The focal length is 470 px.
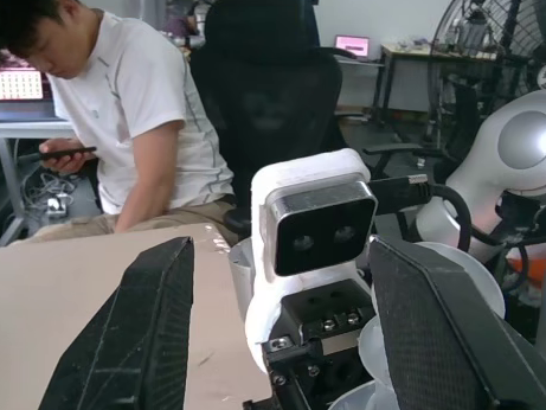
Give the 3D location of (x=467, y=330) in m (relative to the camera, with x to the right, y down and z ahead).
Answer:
(0.027, 0.017, 0.066)

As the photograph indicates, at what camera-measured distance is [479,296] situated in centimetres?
7.3

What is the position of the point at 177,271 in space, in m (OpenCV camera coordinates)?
(-0.018, 0.012, 0.084)

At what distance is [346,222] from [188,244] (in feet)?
0.302

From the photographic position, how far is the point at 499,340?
0.065 m

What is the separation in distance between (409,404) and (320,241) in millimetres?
104

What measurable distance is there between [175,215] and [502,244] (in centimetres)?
79.4

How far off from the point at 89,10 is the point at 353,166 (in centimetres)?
97.0

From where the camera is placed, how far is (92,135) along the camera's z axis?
3.404 ft

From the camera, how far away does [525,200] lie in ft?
1.079

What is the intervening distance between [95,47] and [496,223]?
88.8cm

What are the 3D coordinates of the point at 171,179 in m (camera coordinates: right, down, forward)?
(-0.228, -0.057, 1.040)

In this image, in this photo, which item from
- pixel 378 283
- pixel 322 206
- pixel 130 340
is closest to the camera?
pixel 130 340

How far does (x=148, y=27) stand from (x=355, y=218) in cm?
94.8

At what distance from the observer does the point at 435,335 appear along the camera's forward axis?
71 mm

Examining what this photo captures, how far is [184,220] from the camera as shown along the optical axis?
102.1 cm

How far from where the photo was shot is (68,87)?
100.4cm

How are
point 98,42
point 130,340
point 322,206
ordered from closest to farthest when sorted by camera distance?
point 130,340 < point 322,206 < point 98,42

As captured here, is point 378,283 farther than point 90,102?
No

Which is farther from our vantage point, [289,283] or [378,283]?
[289,283]

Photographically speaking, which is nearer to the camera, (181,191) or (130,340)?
(130,340)

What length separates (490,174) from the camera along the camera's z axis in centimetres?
32.8

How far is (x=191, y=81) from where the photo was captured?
3.549 feet
